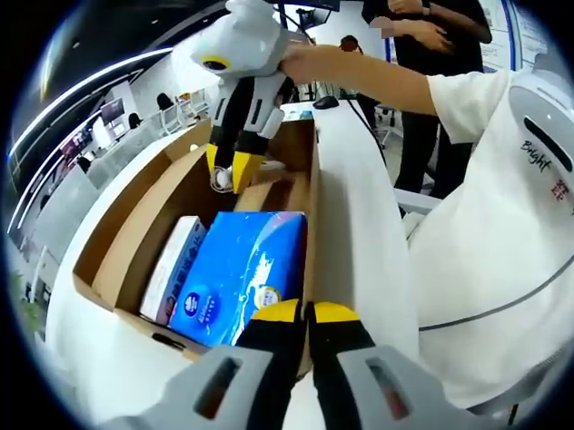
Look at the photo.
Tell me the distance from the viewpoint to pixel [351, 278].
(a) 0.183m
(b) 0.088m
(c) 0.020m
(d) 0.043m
a

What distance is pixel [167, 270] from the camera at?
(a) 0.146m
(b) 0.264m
a

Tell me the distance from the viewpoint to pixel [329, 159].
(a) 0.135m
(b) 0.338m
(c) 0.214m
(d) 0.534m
b

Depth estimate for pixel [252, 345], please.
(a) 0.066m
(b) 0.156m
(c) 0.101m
a

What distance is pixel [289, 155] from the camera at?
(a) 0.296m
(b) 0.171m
a

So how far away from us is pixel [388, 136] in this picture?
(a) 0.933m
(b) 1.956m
b

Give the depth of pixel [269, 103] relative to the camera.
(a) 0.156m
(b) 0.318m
a

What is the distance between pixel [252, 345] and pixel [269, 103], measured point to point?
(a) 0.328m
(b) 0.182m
b

